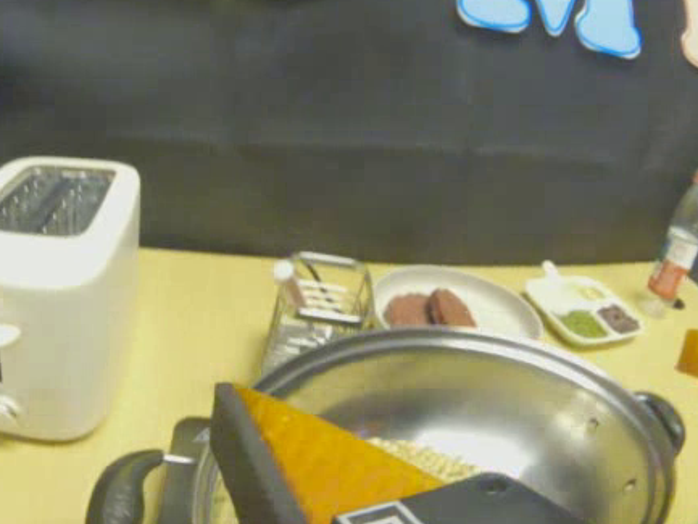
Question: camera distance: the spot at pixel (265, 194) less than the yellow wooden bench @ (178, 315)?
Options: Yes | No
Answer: No

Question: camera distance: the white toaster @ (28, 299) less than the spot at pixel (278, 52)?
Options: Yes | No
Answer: Yes

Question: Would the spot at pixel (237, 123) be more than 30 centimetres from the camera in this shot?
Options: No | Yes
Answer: Yes

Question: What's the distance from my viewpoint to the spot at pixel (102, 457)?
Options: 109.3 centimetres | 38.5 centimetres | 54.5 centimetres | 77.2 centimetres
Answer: 38.5 centimetres

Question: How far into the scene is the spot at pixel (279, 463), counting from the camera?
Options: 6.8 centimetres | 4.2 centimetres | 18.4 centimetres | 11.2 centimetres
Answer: 11.2 centimetres

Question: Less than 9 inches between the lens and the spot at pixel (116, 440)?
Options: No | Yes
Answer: No

